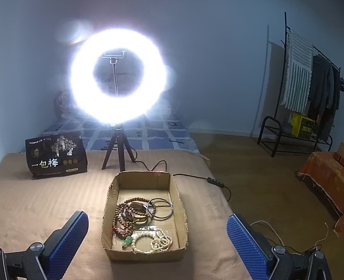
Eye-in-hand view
camera depth of the green pendant at (128, 244): 31 centimetres
pixel (230, 151) depth value: 167 centimetres
pixel (100, 222) camera range: 36 centimetres
farther from lens, pixel (86, 124) or pixel (268, 89): pixel (268, 89)
true distance pixel (100, 222) to the green pendant at (128, 244): 11 centimetres
camera-nearest of pixel (218, 240) and pixel (114, 80): pixel (218, 240)
3D distance between pixel (230, 151) and pixel (114, 80): 147 centimetres
distance camera to pixel (227, 211): 45 centimetres
